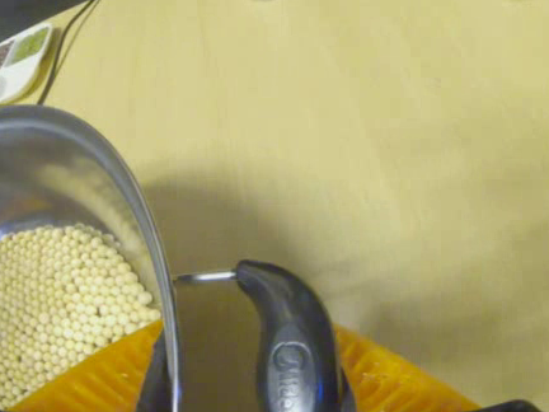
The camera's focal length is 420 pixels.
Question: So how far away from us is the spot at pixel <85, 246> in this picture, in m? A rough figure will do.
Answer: 0.21 m.

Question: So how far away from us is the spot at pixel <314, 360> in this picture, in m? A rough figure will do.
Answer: 0.11 m.

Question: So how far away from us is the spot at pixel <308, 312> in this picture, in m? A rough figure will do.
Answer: 0.12 m.

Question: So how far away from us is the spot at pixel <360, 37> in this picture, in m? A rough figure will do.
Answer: 0.34 m.

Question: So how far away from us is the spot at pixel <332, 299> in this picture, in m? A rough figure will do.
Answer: 0.25 m.

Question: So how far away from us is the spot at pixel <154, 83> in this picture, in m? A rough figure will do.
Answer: 0.39 m.

